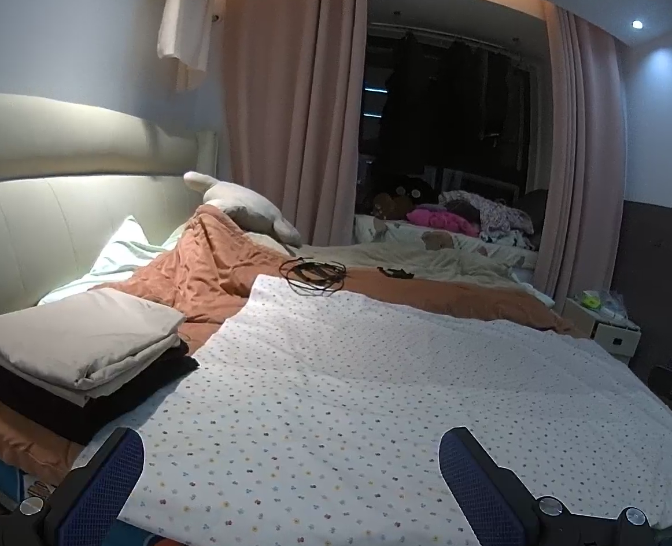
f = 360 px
is the dotted white sheet at (x=372, y=404) nearer to camera compared to pixel (x=163, y=166)
(yes/no) Answer: Yes
does pixel (x=122, y=158) sit further than 8 feet away from the lens
(yes/no) Answer: No
Report the depth value at the headboard at (x=54, y=172). Answer: The z-distance from the camera to the headboard at (x=54, y=172) is 2.8 feet.
